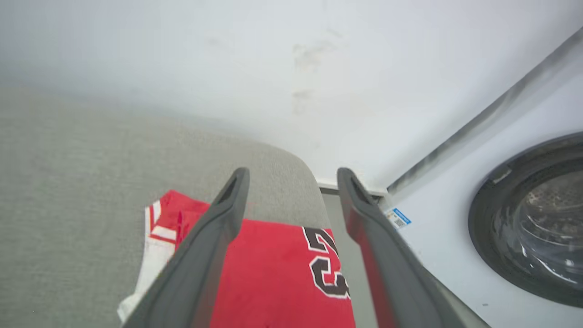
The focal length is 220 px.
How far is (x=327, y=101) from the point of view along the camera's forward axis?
526 mm

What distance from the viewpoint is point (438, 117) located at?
0.593 metres

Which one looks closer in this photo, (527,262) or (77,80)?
(77,80)

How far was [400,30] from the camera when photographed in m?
0.423

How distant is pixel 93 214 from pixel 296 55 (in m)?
0.404

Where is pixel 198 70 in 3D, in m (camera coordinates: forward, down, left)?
(0.440, -0.181, 0.181)

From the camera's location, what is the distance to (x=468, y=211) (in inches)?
25.78

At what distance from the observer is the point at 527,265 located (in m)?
0.580

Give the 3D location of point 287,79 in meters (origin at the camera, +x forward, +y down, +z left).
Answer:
(0.475, -0.174, 0.005)

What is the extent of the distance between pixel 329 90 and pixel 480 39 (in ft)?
1.066

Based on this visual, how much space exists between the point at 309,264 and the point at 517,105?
0.671m

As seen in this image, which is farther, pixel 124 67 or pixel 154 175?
pixel 124 67

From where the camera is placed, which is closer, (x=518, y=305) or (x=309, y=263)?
(x=309, y=263)

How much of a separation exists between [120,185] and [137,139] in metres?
0.073

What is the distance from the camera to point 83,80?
0.424 m

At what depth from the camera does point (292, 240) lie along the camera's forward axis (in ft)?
0.808

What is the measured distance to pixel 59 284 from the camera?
16.2cm

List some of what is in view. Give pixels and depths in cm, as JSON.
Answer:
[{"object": "garment", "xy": [273, 273], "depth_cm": 20.6}, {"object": "grey desk", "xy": [69, 182], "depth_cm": 21.0}, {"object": "small blue label", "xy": [397, 217], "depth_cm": 85.0}, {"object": "white washing machine", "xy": [533, 218], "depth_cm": 54.6}, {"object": "pale wall", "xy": [227, 45], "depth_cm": 41.3}]
